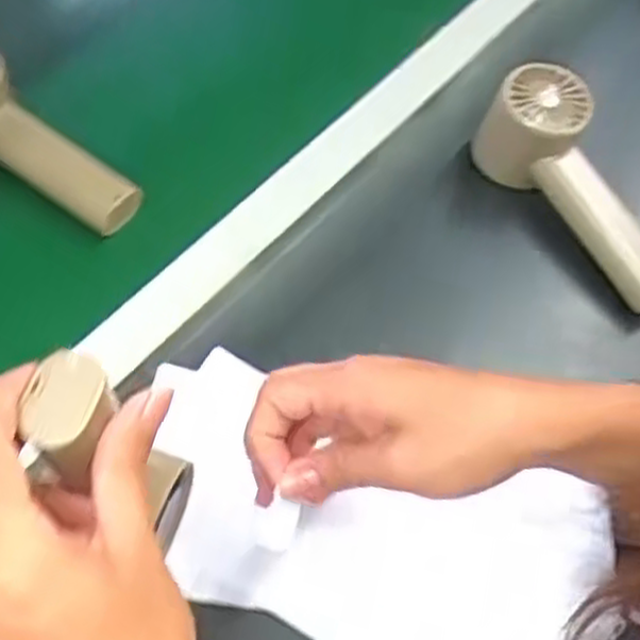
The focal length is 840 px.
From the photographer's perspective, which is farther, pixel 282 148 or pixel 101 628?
pixel 282 148

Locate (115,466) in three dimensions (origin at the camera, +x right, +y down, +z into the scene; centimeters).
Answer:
(-6.7, 4.8, 27.3)

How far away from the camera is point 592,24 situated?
641 millimetres

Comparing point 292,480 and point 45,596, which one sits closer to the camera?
point 45,596

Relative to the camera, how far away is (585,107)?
19.91 inches

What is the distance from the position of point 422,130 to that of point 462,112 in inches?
1.88

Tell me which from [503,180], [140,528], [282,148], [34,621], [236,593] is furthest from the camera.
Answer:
[282,148]

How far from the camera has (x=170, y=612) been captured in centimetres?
26.6

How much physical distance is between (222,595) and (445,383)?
151 mm

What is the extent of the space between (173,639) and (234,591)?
0.14 metres

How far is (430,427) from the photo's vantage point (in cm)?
33.7

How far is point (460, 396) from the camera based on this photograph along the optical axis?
343mm

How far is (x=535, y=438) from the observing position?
0.34 meters

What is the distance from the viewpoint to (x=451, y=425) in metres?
0.34

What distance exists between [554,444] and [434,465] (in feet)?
0.16

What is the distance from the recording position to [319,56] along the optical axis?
1135 mm

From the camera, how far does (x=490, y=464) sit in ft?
1.10

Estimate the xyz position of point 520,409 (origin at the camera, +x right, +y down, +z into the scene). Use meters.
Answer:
(0.081, 0.036, 0.345)

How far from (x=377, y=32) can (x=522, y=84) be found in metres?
0.64

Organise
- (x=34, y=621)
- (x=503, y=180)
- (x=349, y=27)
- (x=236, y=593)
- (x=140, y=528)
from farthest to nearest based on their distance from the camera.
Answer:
(x=349, y=27), (x=503, y=180), (x=236, y=593), (x=140, y=528), (x=34, y=621)

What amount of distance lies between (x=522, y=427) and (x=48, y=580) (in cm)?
19.0

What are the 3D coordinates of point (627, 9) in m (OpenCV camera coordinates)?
(0.228, -0.231, 0.626)

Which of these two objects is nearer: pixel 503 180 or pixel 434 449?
pixel 434 449
